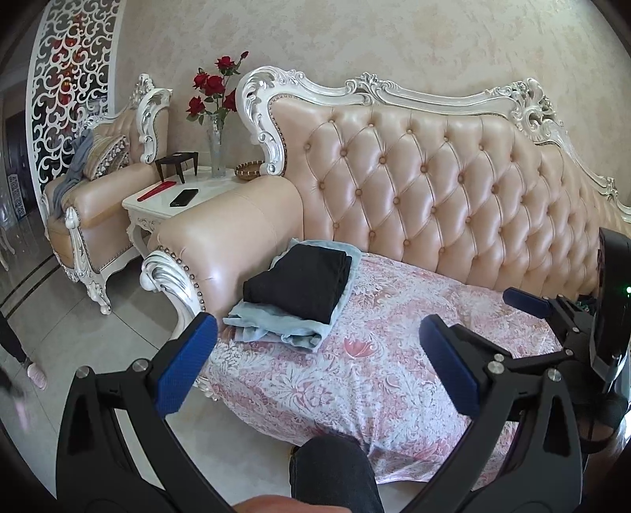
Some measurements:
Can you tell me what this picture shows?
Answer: It shows an ornate tufted sofa with a pink floral cover and folded clothes on its seat, beside a small white table and a matching armchair, with dark gripper arms with blue pads in the foreground.
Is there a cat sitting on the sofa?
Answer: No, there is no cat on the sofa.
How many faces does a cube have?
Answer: A cube has six faces.
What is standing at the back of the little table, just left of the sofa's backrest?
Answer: It is a clear vase holding red flowers.
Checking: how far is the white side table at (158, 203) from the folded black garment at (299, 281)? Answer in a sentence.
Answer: I'd say 82.6 centimetres.
